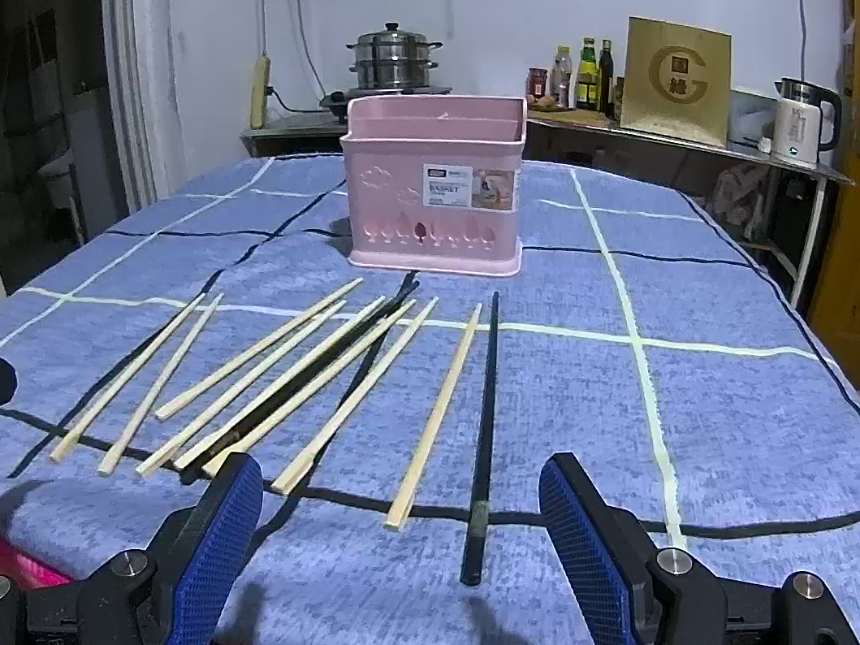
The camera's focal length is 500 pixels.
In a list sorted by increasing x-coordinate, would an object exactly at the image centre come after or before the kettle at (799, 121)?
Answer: before
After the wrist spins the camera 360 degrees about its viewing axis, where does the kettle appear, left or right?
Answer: right
